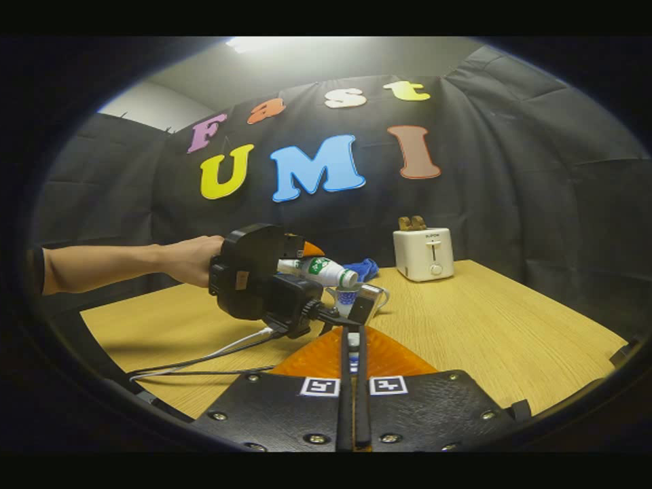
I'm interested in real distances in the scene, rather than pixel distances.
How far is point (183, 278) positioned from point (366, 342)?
226mm

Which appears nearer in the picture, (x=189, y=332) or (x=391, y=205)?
(x=189, y=332)

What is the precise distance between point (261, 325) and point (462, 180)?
0.827 metres

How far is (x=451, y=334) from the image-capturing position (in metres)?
0.215

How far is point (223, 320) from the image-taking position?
372 millimetres

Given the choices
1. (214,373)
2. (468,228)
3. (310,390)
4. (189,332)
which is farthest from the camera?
(468,228)

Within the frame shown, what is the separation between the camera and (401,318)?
30.8 centimetres

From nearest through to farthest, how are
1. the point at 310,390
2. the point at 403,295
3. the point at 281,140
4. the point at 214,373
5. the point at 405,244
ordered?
the point at 310,390, the point at 214,373, the point at 403,295, the point at 405,244, the point at 281,140

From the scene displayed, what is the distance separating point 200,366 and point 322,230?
64.2cm

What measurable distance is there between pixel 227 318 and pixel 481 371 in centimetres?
46.1

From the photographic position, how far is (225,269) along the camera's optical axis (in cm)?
17.7

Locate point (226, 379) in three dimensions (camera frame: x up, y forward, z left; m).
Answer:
(-0.179, 0.167, 0.126)

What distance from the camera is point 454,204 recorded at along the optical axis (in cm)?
63.5

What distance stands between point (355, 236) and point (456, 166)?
20.58 inches

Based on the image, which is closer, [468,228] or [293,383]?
[293,383]

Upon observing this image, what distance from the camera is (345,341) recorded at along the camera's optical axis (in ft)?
0.361

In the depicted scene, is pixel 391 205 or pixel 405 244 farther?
pixel 391 205

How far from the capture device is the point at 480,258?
2.036 feet

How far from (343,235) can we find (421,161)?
44.1cm

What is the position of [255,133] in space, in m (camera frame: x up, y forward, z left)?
(0.604, 0.778, 0.339)

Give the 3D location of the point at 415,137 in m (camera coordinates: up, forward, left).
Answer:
(0.487, 0.632, -0.335)

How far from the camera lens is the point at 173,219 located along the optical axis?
883 mm

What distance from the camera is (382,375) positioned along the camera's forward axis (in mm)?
71
